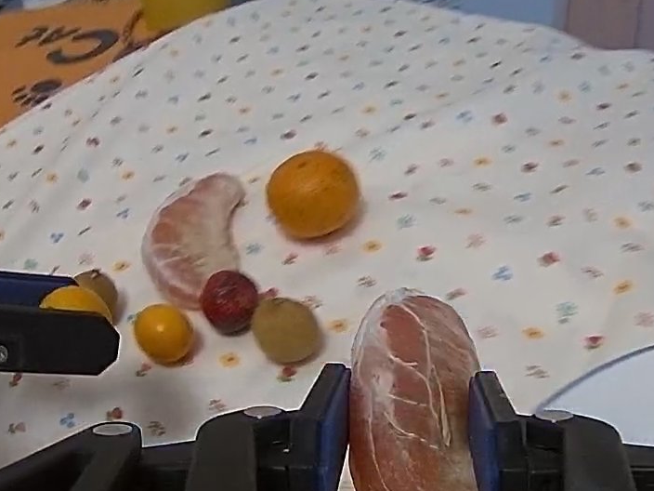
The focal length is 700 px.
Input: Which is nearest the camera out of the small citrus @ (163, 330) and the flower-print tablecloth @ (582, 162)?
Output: The small citrus
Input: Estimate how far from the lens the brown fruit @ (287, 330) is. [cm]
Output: Approx. 26.4 centimeters
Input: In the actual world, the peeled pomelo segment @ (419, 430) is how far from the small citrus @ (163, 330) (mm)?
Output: Approx. 174 millimeters
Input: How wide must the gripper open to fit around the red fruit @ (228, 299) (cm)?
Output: Approx. 2.4 centimeters
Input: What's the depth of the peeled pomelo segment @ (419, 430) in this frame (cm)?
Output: Approx. 12.6 centimeters
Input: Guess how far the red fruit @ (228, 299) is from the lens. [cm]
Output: Approx. 27.8 centimeters
